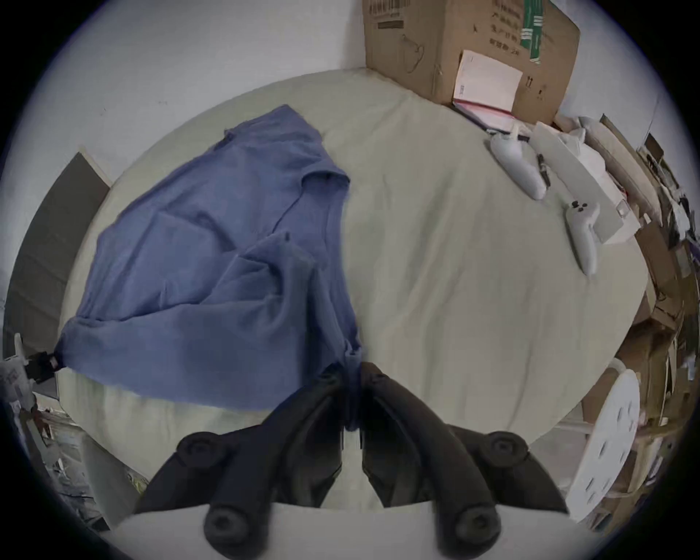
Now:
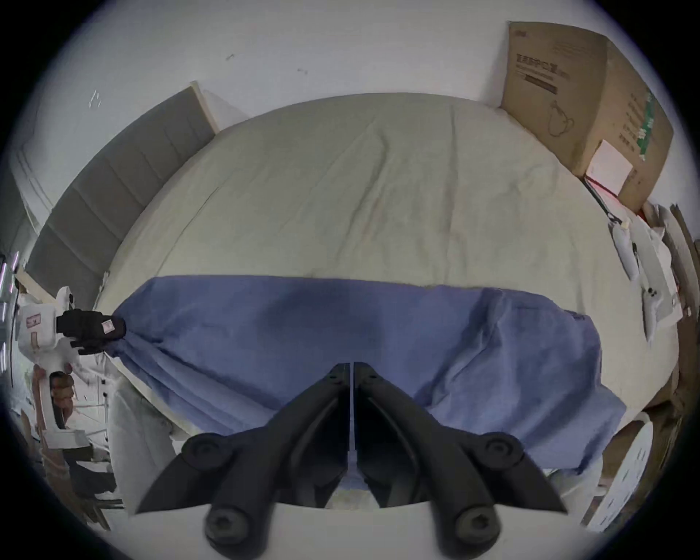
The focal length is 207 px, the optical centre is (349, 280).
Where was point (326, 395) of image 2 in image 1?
on the gripper
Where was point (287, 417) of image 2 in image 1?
on the gripper
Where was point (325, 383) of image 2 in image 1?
on the gripper
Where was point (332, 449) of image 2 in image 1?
on the gripper
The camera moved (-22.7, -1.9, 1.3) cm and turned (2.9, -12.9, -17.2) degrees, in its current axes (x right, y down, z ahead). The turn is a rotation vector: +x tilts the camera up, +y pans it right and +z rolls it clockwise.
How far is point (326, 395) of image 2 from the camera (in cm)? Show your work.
Same point in image 1: it moves with the camera, so can't triangulate
Depth ≈ 7.4 cm
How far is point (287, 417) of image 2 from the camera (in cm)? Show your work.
Same point in image 1: it moves with the camera, so can't triangulate
Depth ≈ 5.8 cm
